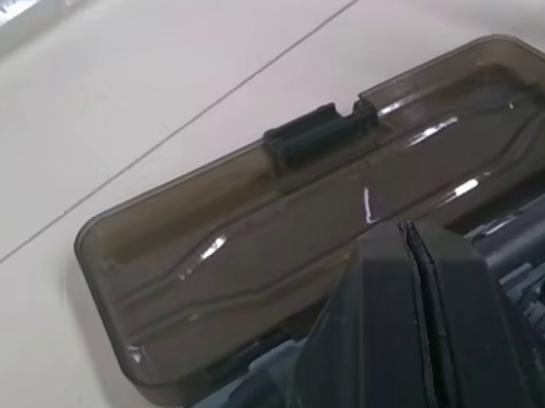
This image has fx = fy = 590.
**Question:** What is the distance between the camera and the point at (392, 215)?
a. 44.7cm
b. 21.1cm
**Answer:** b

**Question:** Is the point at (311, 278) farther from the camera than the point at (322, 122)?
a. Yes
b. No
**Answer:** b

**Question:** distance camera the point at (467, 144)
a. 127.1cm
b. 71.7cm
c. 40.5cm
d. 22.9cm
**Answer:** d

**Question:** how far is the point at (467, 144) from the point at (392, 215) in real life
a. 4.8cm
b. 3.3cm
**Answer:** a

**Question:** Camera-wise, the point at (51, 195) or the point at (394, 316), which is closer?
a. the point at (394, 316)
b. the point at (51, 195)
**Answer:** a

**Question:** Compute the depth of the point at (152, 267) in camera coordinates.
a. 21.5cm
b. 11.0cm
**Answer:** a

